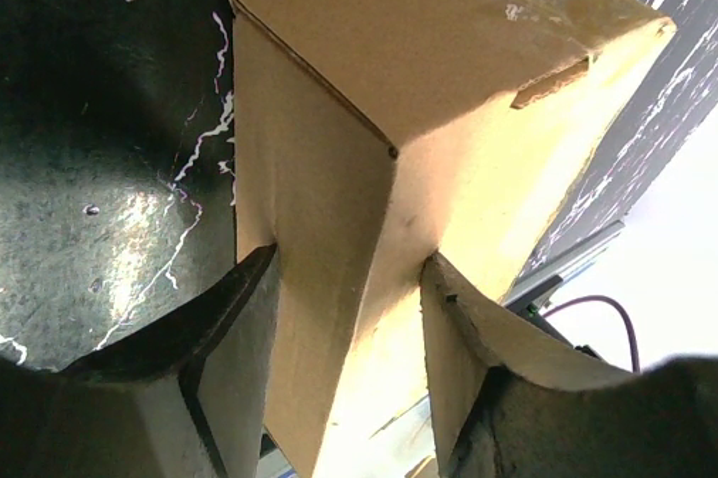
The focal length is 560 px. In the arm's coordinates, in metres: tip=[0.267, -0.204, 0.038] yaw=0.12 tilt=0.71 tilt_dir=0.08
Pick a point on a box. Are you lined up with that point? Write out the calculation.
Box: pixel (429, 94)
Spot straight below the gripper: (346, 257)
Error right in the picture ≈ 0.006 m
Error up in the picture ≈ 0.065 m
Picture right, in the arm's axes = (cos(yaw), sin(yaw)) = (cos(0.12), sin(0.12)) = (0.993, 0.120)
Picture up, in the arm's axes = (-sin(yaw), cos(yaw)) = (-0.120, 0.993)
Move = error right × picture right + error up × picture up = 0.006 × (0.993, 0.120) + 0.065 × (-0.120, 0.993) = (-0.002, 0.065) m
New position = tip + move = (0.267, -0.204) + (-0.002, 0.065) = (0.265, -0.139) m
Length of the move = √((-0.002)² + 0.065²) = 0.065 m
Lined up (within 0.02 m)? 0.065 ≥ 0.02, so no
